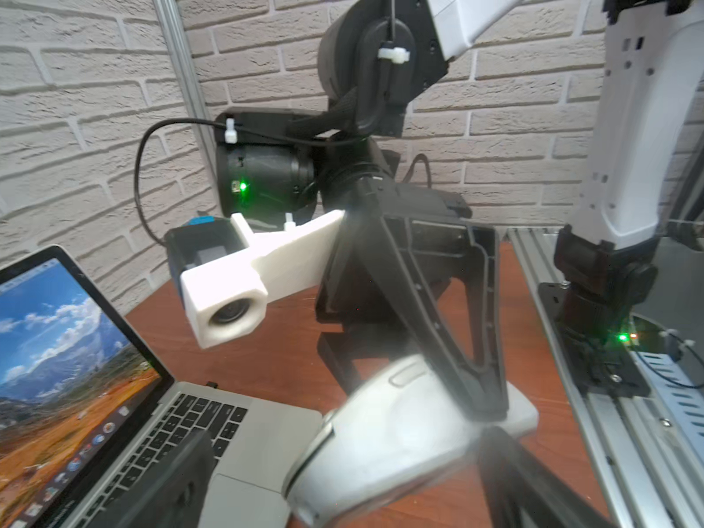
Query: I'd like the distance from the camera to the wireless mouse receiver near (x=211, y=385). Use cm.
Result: 38.9 centimeters or so.
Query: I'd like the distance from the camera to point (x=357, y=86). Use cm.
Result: 19.1 centimeters or so.
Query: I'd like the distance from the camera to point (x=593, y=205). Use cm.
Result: 32.6 centimeters or so.
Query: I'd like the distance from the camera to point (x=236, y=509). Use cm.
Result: 27.0 centimeters or so.
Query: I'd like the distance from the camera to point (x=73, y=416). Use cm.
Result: 29.3 centimeters or so.
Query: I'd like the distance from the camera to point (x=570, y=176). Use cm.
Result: 59.6 centimeters or so.
